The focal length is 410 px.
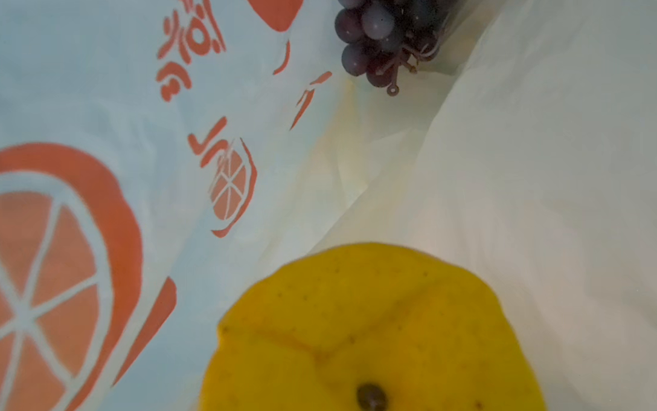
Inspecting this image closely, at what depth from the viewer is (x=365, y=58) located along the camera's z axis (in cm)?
24.4

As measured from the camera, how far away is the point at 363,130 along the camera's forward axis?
1.063ft

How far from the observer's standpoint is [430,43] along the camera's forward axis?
0.240 metres

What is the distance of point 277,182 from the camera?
0.968 ft

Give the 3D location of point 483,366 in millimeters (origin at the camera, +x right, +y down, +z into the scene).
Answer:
(28, 27, 71)

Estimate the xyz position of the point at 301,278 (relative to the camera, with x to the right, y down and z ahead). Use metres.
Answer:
(-0.005, 0.014, 0.084)

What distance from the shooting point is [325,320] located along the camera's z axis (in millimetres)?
78

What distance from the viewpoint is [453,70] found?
25.2 centimetres

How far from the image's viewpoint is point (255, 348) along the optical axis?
0.077 meters

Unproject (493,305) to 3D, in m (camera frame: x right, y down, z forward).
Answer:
(0.032, 0.018, 0.077)

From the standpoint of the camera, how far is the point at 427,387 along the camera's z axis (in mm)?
70

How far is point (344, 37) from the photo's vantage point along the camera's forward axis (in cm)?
23.6
